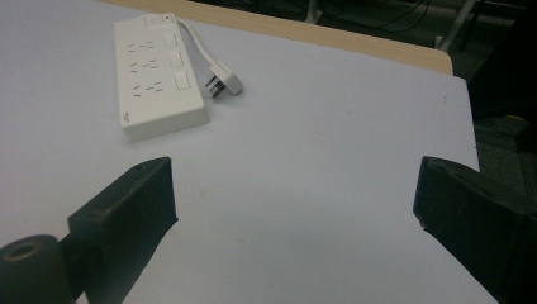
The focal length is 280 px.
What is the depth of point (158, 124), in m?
0.284
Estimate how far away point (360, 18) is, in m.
1.742
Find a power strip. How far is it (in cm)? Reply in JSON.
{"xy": [161, 100], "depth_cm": 29.2}
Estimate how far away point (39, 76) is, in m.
0.356
